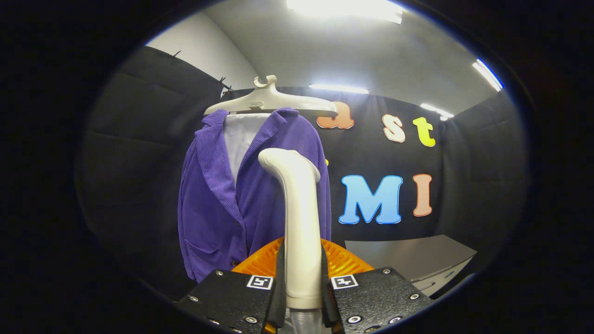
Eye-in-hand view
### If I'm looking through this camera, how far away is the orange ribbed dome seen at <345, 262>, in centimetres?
8.5 centimetres

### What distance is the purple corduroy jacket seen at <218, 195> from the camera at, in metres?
0.247 metres

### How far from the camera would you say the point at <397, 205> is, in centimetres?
71.1 centimetres

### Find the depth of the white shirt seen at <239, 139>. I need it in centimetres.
31.7 centimetres

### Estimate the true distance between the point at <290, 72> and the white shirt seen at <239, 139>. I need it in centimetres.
312.8 centimetres

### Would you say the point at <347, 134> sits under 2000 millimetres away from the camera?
Yes

